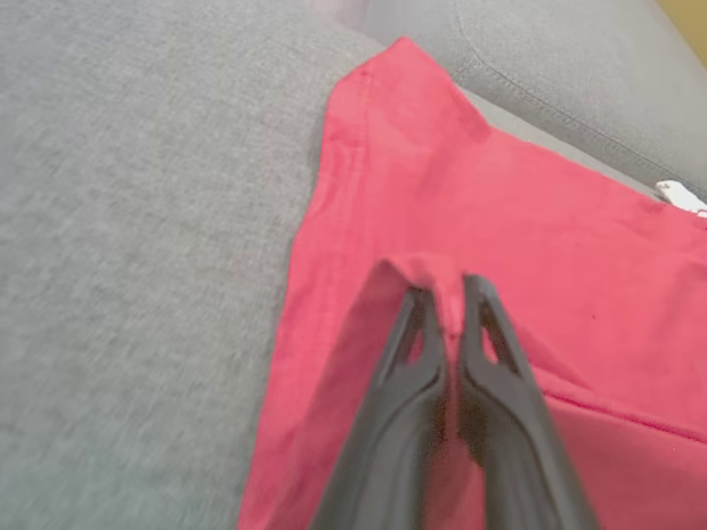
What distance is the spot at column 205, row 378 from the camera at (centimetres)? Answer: 14.6 cm, roughly.
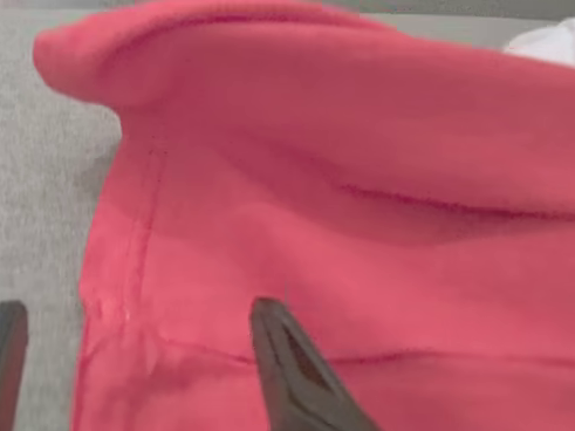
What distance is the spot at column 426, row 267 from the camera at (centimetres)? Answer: 14.2 cm, roughly.
